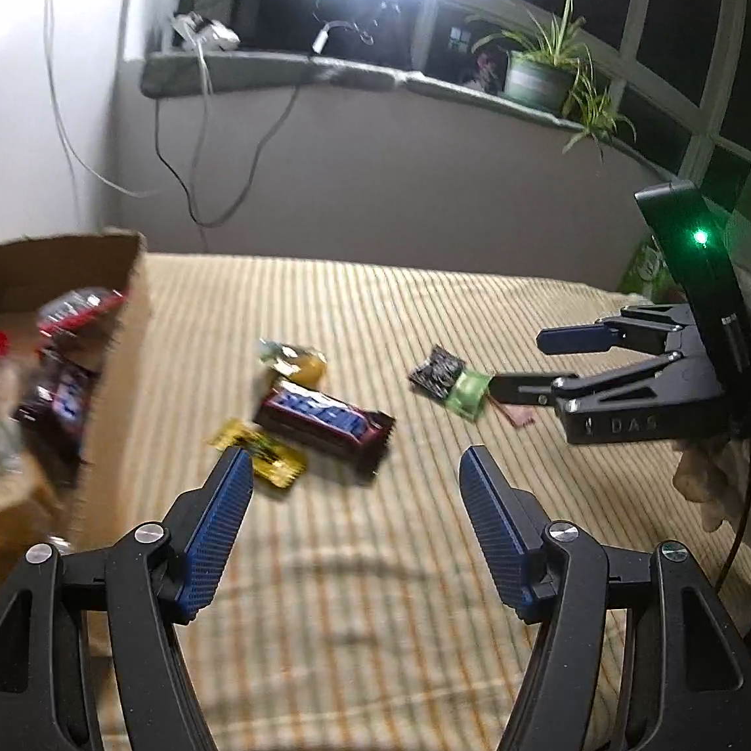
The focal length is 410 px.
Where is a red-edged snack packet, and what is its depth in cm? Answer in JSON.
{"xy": [300, 414], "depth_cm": 21.4}
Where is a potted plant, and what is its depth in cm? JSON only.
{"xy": [541, 73], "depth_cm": 59.2}
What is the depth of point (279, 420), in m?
0.217
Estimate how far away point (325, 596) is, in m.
0.154
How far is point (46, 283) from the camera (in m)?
0.246
